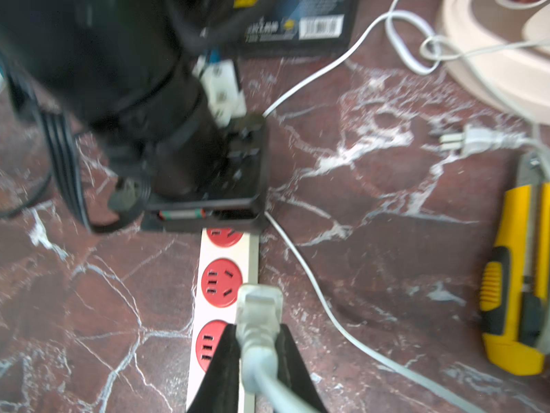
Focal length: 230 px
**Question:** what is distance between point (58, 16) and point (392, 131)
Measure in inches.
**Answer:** 10.2

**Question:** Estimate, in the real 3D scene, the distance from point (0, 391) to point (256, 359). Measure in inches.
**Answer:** 13.2

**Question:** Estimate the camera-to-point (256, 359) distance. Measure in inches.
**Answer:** 2.8

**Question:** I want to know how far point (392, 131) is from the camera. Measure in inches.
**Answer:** 9.7

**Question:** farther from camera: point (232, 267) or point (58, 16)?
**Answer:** point (232, 267)

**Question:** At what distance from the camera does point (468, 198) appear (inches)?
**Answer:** 8.7

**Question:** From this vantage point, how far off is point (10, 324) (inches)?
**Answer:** 9.1

